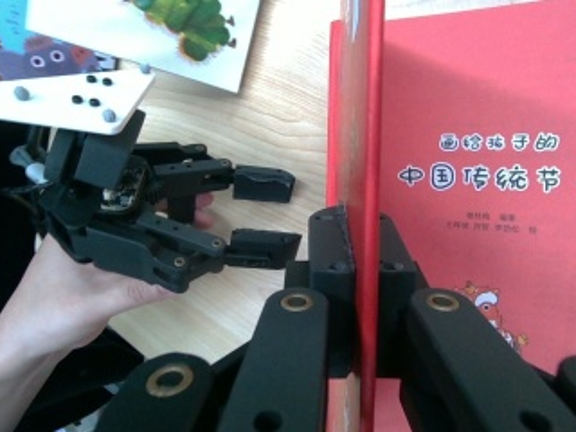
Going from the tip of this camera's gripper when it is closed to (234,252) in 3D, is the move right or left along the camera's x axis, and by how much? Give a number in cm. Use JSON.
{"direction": "left", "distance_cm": 4.5}

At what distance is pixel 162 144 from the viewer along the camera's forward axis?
0.818 feet

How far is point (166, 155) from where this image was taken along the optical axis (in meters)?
0.25

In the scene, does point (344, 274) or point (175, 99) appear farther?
point (175, 99)

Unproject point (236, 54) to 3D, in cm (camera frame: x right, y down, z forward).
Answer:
(-3.5, -11.2, 27.4)

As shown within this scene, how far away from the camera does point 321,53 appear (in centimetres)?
25.8

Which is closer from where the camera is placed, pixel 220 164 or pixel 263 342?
pixel 263 342

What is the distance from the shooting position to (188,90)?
327 millimetres

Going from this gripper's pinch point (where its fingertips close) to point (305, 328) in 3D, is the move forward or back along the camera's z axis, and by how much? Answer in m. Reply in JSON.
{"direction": "back", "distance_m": 0.046}

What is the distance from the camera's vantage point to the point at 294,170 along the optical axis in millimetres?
276

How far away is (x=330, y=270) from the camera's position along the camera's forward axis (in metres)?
0.08

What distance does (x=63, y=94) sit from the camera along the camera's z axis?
0.17 metres

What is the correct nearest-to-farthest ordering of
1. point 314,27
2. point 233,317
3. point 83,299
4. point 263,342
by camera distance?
point 263,342
point 83,299
point 314,27
point 233,317

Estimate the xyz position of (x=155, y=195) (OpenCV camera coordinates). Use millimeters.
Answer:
(-78, -12, 238)

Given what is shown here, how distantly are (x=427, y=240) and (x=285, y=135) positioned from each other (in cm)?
12.6

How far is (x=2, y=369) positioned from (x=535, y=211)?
1.057 feet

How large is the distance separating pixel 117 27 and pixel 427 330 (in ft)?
0.83

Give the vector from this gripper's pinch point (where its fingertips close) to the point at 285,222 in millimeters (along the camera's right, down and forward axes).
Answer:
(-18, -2, 171)

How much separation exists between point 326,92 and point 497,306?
165 millimetres

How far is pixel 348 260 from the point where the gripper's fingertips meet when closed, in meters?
0.03

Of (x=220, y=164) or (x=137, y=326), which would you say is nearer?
(x=220, y=164)

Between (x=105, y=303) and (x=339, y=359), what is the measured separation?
19.3 cm

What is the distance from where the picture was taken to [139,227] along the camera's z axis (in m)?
0.21

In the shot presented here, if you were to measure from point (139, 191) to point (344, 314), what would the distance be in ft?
0.56

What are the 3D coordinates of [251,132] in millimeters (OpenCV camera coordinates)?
(-27, -62, 294)

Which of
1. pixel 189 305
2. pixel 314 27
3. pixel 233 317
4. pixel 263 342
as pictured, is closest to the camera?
pixel 263 342

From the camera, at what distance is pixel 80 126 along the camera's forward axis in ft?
0.55
